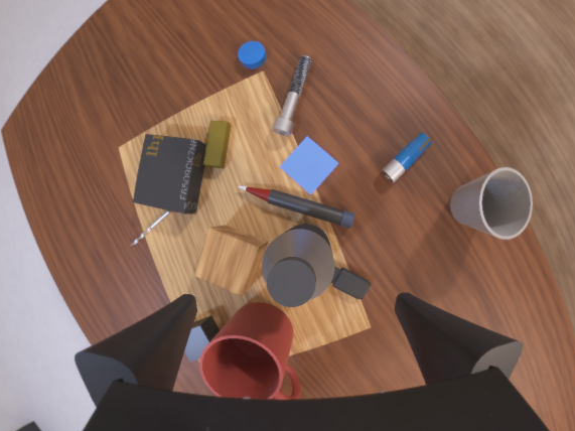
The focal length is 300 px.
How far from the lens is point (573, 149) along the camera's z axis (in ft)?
1.25

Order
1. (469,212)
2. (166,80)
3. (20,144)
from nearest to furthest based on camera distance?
(469,212) < (166,80) < (20,144)

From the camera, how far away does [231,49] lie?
1.199 ft

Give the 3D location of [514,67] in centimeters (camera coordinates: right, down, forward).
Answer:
(43.7, -27.1, 40.7)

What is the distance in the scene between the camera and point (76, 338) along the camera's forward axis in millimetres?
1357

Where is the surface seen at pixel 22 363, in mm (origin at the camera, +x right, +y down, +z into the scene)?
(-1991, 1173, 1450)

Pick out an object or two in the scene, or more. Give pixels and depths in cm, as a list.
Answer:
- battery (407, 157): 32.3 cm
- tile (309, 165): 35.5 cm
- cup (497, 203): 29.6 cm
- marker (303, 205): 34.1 cm
- plug (350, 283): 34.2 cm
- block (231, 259): 31.0 cm

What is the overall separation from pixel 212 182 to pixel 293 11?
10.54 inches

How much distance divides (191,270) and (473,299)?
1.238ft

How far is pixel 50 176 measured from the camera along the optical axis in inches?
16.00

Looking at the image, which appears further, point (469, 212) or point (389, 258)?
point (389, 258)

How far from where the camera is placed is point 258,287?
0.37 m

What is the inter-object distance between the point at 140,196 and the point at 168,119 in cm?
11.7

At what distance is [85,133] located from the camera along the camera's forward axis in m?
0.40

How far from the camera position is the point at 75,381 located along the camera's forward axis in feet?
4.51

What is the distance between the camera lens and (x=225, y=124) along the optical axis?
0.35 m

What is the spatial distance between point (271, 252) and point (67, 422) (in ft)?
8.20
